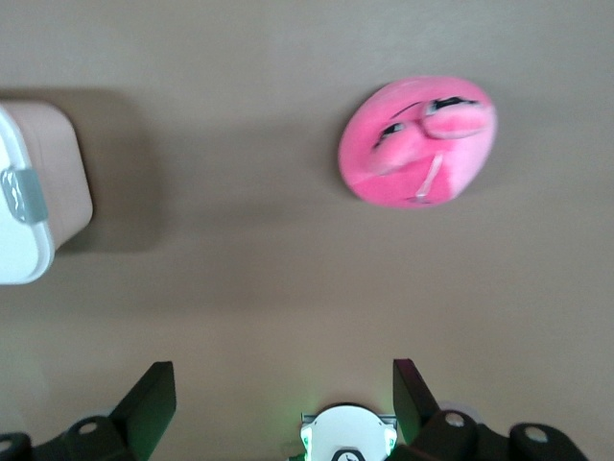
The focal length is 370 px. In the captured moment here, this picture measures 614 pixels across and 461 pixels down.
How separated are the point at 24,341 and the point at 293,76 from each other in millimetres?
712

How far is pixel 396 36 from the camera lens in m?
0.474

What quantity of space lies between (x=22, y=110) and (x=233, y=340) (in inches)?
18.29

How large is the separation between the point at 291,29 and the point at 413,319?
484mm

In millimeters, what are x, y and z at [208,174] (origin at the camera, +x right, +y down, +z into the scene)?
(-152, -87, 561)

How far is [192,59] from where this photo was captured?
50.0cm

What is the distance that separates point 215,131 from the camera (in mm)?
535

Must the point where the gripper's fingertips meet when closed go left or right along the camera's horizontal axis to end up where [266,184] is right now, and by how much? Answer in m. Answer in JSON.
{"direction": "left", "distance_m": 0.054}

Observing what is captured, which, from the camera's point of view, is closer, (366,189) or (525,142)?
(366,189)

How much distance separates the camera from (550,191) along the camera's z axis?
0.534 meters

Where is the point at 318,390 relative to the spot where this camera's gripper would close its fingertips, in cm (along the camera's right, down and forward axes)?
(2.9, 24.4, 54.6)

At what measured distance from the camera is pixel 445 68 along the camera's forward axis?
48.4cm

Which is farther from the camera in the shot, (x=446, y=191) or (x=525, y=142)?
(x=525, y=142)

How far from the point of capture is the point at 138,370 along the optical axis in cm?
72.2

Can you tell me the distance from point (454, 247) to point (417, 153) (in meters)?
0.260

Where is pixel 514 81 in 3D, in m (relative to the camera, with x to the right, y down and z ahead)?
(0.270, -0.198, 0.483)

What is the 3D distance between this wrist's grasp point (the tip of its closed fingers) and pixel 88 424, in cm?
7.9

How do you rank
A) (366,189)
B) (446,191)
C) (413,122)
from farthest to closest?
1. (366,189)
2. (446,191)
3. (413,122)

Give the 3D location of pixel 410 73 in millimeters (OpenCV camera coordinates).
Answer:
(134, -210, 490)

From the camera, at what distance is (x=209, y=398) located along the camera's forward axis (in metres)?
0.737

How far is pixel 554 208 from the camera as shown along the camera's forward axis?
0.544 meters

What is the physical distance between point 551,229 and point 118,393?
0.846 metres

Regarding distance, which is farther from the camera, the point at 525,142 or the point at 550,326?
the point at 550,326

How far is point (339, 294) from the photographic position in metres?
0.625

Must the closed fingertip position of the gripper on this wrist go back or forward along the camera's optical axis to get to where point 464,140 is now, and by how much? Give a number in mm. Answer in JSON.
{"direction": "forward", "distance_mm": 210}

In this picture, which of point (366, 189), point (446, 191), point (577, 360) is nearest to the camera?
point (446, 191)

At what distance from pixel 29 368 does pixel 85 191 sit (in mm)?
446
